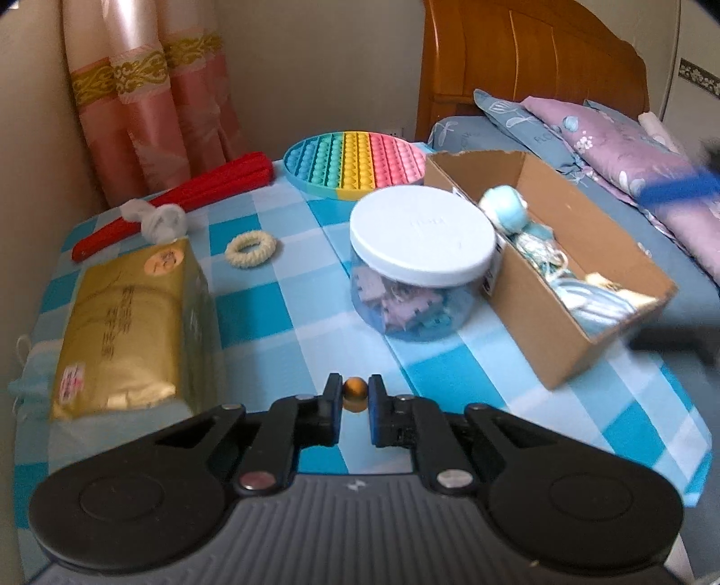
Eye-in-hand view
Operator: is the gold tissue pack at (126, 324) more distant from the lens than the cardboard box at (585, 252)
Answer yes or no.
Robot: No.
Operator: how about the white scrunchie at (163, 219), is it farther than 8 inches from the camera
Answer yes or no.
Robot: Yes.
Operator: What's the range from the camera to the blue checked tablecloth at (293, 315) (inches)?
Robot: 9.9 inches.
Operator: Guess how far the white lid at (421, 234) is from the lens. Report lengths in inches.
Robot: 8.1 inches.
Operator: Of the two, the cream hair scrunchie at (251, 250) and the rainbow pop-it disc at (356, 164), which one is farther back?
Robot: The rainbow pop-it disc.
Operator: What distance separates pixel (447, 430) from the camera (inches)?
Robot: 3.2 inches.
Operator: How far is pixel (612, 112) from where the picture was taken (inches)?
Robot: 39.5 inches.
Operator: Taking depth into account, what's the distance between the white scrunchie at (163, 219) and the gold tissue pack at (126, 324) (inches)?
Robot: 6.7 inches.
